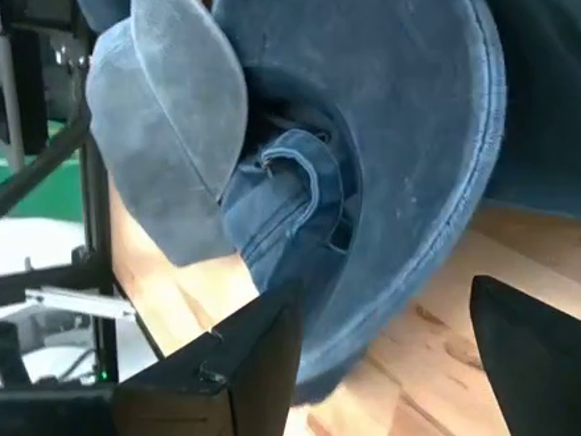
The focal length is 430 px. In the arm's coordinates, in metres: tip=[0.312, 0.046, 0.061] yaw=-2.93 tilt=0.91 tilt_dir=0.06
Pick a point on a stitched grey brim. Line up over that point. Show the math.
Stitched grey brim: at (182, 172)
Going straight down, the gripper lands at: (402, 291)
Offset right in the image ≈ -0.198 m
Offset up in the image ≈ 0.010 m
Image right, in the arm's axes = (cos(yaw), sin(yaw)) = (cos(-2.93), sin(-2.93)) = (-0.978, -0.210)
Image up, in the arm's axes = (-sin(yaw), cos(yaw)) = (0.210, -0.978)
Move = offset right × image right + offset up × image up = -0.198 × (-0.978, -0.210) + 0.010 × (0.210, -0.978) = (0.196, 0.032) m
Goal = tip + move = (0.312, 0.046) + (0.196, 0.032) = (0.508, 0.078) m
Length of the move = √(0.196² + 0.032²) = 0.199 m
Already lined up (within 0.02 m)? 0.199 ≥ 0.02, so no
